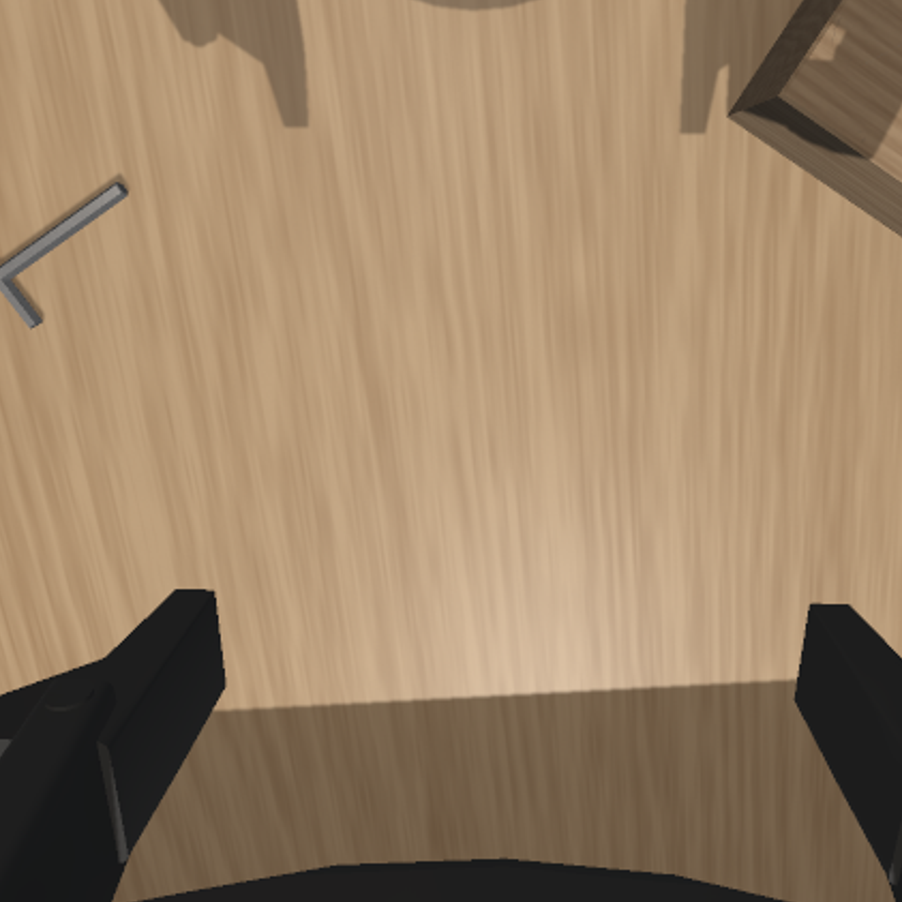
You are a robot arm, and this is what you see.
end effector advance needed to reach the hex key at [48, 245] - 10.0cm
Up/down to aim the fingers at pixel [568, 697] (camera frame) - down
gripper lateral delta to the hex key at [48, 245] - left 11.5cm
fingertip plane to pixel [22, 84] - 10.5cm
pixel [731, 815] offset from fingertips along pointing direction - 9.5cm
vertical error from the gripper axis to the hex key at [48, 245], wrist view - up 4.5cm
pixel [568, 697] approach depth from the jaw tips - 9.7cm
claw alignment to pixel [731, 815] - right 6.7cm, down 12.5cm
